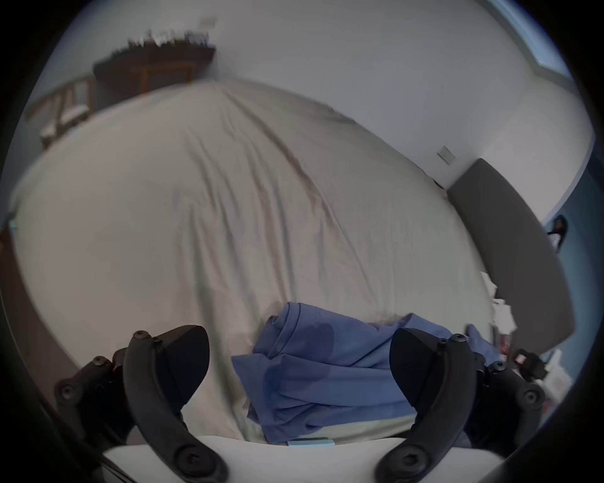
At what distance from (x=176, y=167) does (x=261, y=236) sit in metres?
0.187

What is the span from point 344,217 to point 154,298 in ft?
0.986

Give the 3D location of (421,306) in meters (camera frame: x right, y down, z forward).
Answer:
(0.222, 0.120, 0.273)

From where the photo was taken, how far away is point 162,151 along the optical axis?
0.229m

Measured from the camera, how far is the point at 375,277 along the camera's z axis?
261 mm

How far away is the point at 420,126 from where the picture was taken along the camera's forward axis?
3.141 feet

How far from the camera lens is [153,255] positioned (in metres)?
0.145

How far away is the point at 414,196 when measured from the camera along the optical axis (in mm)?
614

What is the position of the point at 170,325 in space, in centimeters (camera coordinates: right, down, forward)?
(-11.7, 7.4, 12.0)

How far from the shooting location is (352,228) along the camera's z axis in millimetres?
305

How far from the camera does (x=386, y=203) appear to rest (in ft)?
1.414

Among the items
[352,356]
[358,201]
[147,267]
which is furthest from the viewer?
[358,201]

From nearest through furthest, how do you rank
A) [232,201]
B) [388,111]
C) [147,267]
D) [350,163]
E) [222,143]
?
1. [147,267]
2. [232,201]
3. [222,143]
4. [350,163]
5. [388,111]

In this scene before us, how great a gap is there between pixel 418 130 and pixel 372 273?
4.509 feet

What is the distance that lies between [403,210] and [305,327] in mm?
457

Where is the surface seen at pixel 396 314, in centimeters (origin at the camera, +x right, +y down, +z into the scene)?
(14.5, 11.1, 23.8)

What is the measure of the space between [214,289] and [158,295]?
58 millimetres

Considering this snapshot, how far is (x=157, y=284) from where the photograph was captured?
13.3 centimetres

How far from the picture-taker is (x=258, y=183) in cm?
27.1

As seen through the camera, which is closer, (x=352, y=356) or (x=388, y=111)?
(x=352, y=356)

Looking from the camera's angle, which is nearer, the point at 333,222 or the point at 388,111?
the point at 333,222

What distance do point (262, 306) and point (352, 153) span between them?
58.0 cm

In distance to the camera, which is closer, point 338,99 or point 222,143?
point 222,143
